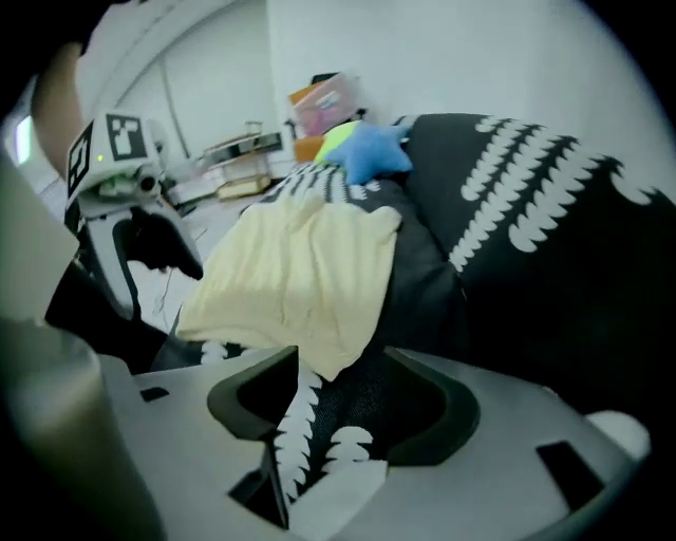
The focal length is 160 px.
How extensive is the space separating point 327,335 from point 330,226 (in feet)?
0.776

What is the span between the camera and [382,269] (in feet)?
0.855

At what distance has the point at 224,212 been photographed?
1.505 metres

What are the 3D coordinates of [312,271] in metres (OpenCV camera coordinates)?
(-0.043, 0.003, 0.259)

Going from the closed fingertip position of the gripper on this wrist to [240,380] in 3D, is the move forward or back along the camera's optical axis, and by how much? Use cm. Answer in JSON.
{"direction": "back", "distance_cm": 5.8}

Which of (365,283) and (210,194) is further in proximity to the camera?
(210,194)

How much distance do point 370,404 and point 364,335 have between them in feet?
0.255

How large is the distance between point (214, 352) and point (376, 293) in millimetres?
246

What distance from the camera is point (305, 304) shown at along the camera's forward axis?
217mm

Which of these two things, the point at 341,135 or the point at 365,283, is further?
the point at 341,135

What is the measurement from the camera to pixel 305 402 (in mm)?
141

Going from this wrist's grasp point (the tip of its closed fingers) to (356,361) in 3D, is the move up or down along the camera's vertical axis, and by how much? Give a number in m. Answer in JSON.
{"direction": "down", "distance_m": 0.053}

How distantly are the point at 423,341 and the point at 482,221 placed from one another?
20.2 cm

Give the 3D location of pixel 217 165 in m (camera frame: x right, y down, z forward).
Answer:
(-1.489, -1.277, 1.481)

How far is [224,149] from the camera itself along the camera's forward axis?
5.232 ft

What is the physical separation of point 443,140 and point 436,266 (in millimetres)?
337

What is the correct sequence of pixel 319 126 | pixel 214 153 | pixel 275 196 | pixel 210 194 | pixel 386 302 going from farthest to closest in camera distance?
1. pixel 210 194
2. pixel 214 153
3. pixel 319 126
4. pixel 275 196
5. pixel 386 302

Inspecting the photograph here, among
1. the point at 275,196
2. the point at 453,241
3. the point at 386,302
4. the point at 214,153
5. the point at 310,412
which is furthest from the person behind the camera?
the point at 214,153

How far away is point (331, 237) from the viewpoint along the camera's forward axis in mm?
319

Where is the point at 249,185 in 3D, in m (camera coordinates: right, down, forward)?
(-1.039, -0.985, 1.618)

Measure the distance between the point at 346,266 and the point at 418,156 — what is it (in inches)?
17.70

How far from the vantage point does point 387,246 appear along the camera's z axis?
1.000 ft

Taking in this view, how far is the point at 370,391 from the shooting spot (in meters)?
0.145

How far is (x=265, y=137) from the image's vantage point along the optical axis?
4.990 feet

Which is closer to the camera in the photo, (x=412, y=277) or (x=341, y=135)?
(x=412, y=277)

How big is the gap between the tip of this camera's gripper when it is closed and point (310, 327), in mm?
99

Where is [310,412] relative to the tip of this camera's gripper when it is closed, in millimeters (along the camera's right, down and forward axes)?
(-22, 96, 26)
